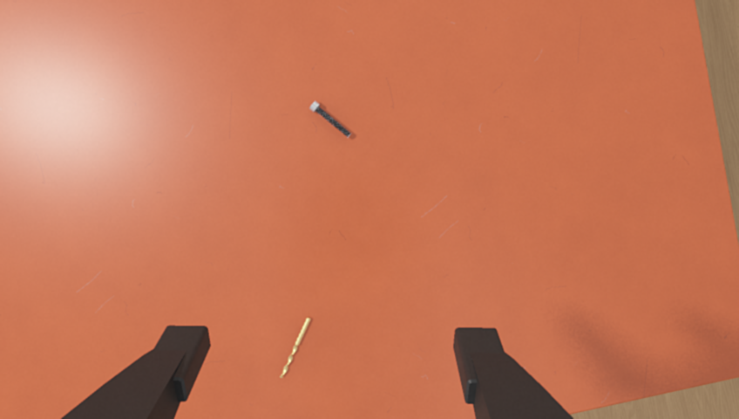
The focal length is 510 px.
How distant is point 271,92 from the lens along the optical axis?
1.221 feet

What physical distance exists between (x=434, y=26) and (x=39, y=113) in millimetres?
296

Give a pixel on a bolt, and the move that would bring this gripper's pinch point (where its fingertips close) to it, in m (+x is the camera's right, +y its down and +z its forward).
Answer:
(328, 118), offset (-0.020, -0.100, 0.236)

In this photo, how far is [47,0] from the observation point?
0.367 metres

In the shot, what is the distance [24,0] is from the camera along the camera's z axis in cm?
36.6

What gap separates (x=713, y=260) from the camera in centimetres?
38.3

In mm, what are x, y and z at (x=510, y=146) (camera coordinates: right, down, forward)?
(105, -47, 377)

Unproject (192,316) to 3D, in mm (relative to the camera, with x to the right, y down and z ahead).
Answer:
(-133, 80, 379)

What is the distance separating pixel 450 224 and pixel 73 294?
0.286 meters

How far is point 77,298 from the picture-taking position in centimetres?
37.8

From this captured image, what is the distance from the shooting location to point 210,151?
1.226 ft

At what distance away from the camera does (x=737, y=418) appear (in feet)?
3.677

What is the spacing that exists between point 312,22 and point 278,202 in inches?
5.27

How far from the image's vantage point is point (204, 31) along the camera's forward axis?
0.369 metres

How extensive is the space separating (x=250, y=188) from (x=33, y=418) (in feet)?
0.783
